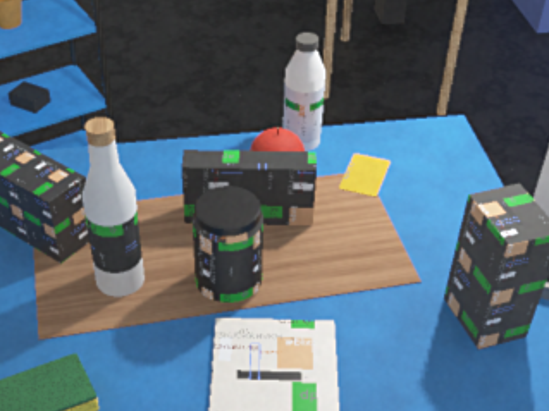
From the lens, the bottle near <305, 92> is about 1226 millimeters away.
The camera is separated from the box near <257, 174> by 1107 millimeters.
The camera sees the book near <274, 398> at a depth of 934 millimeters.
